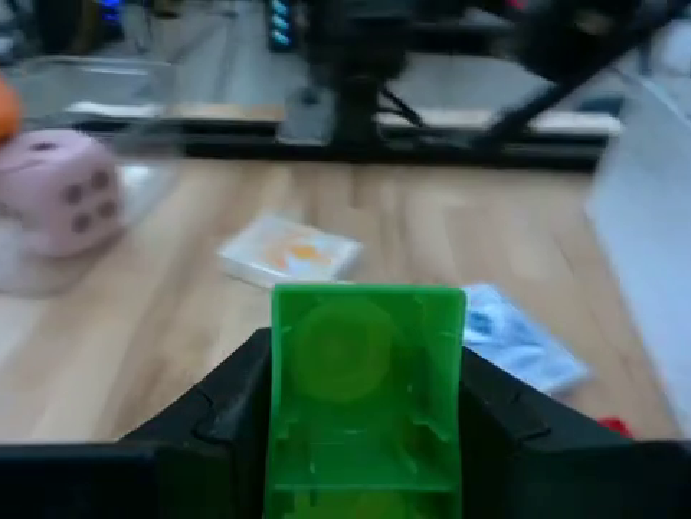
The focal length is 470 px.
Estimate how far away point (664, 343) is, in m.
0.285
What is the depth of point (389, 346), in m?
0.080
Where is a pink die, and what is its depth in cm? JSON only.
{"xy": [53, 186], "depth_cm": 34.3}
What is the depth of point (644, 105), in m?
0.358
